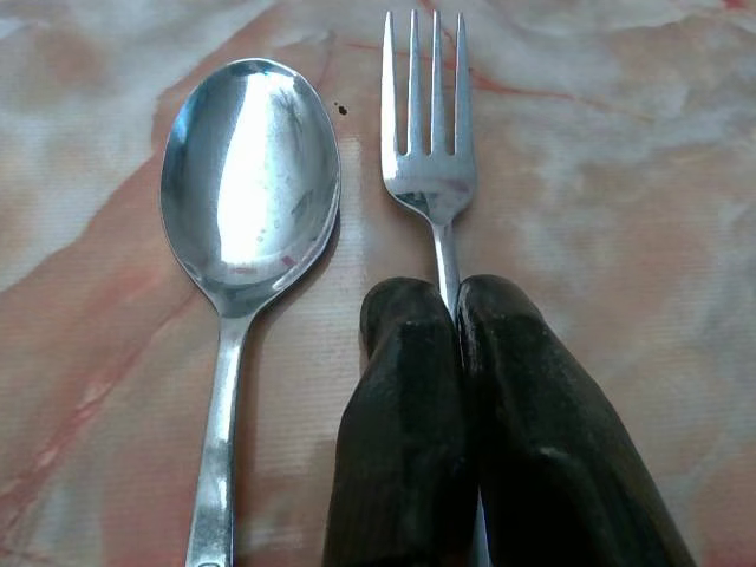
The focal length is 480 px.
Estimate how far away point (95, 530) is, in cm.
9.2
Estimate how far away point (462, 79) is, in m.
0.145
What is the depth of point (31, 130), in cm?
13.2
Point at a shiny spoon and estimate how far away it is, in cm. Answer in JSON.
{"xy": [251, 188], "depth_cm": 12.3}
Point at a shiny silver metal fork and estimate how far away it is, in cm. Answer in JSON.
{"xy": [434, 183], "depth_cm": 12.2}
